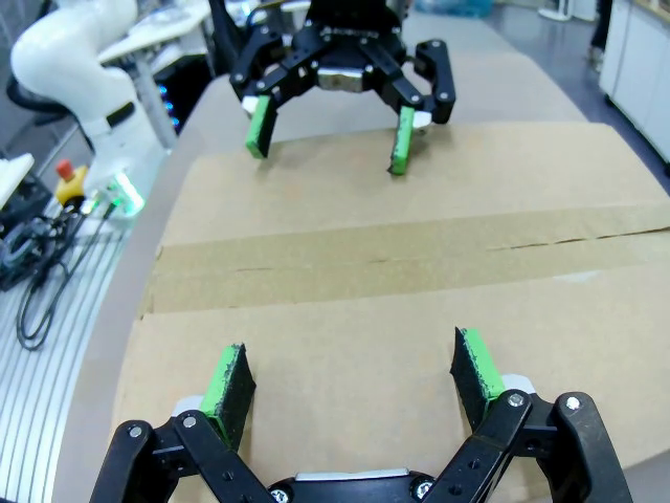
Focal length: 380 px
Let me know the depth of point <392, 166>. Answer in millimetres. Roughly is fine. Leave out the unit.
223
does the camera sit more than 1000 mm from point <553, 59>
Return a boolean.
True
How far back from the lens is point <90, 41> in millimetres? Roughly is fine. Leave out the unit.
393
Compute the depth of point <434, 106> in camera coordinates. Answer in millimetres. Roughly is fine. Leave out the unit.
224
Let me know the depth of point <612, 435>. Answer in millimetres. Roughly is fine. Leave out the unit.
108
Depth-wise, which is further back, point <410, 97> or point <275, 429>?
point <410, 97>
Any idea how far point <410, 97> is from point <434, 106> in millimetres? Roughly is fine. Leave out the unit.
16
